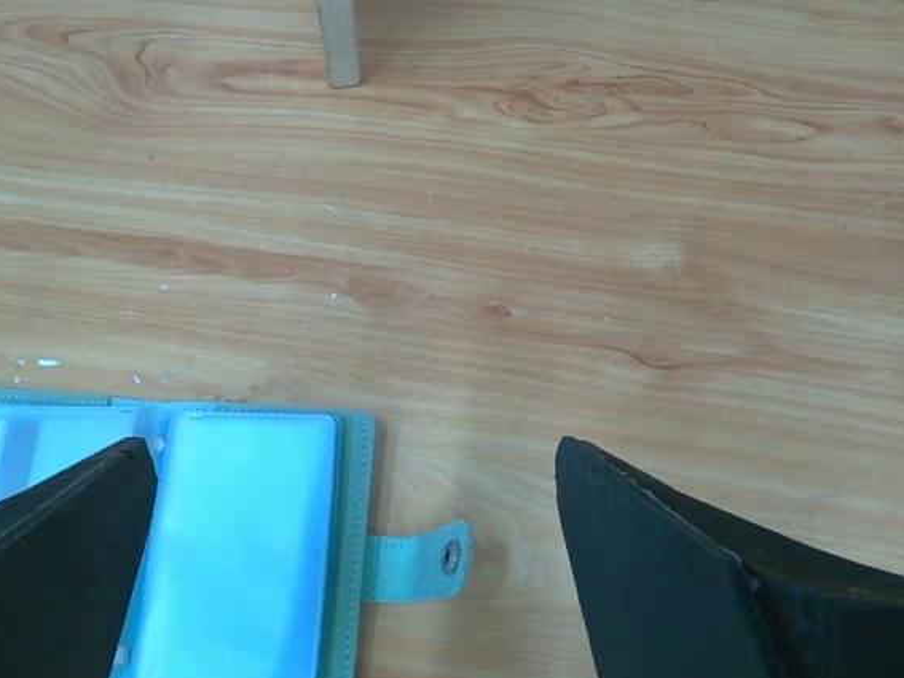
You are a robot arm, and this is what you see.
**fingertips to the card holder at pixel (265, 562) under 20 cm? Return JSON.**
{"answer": true}

